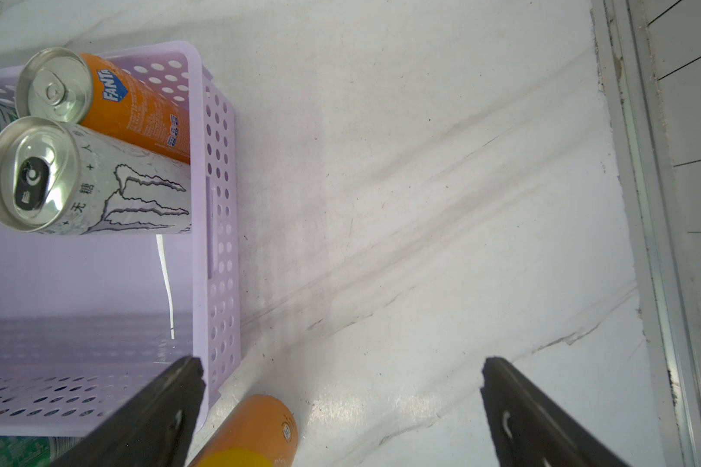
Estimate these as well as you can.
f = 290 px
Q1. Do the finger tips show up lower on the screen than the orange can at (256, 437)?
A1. No.

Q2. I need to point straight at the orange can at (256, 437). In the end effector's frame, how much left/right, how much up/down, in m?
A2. You'd move 0.062 metres to the left and 0.139 metres down.

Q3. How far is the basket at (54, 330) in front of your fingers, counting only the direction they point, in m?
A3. 0.146 metres along the approach axis.

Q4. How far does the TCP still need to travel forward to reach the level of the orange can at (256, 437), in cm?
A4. 5.3 centimetres from the fingertips.

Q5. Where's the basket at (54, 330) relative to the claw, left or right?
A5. Left, as far as I can tell.

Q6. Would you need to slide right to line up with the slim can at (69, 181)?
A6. no

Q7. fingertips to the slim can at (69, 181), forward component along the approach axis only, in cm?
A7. 6.9 centimetres forward.

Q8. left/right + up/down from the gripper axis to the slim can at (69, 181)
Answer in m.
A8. In the end effector's frame, pointing the fingers straight at the slim can at (69, 181) calls for a shift of 0.136 metres to the left and 0.035 metres up.

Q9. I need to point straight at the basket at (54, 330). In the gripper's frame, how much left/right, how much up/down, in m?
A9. To line the gripper up with the basket at (54, 330) in its own frame, it should move 0.293 metres to the left and 0.148 metres down.

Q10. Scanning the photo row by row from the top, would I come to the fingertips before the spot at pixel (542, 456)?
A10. Yes.

